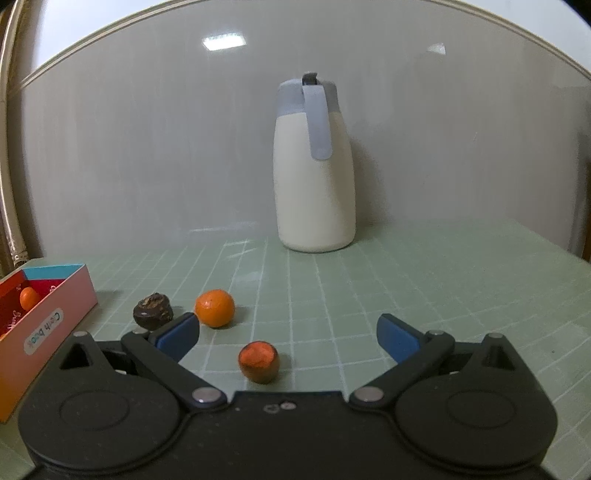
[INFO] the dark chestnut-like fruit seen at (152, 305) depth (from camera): 10.0 in
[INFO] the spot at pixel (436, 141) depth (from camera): 18.4 in
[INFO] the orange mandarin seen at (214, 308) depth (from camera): 9.6 in
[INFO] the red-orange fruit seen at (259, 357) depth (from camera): 7.1 in
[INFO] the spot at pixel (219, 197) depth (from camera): 20.3 in
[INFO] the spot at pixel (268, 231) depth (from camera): 21.1 in
